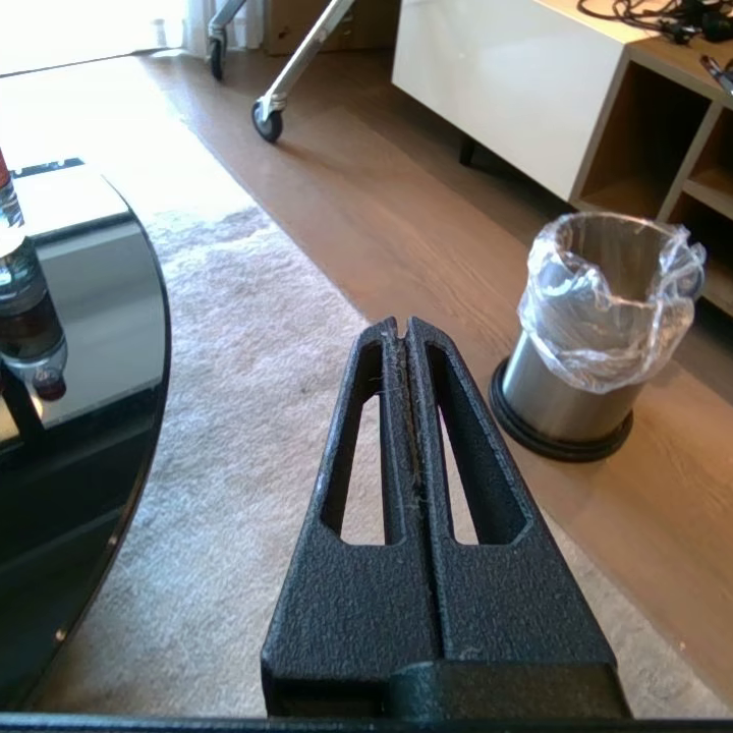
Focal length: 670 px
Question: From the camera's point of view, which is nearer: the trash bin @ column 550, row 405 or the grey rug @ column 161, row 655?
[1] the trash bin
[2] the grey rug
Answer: 2

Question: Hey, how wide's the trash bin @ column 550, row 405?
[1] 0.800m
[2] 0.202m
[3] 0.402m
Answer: 2

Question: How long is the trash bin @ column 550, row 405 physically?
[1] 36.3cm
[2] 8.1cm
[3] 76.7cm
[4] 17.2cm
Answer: 1

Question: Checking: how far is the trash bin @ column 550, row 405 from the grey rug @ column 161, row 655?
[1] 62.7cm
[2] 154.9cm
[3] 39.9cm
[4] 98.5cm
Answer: 1

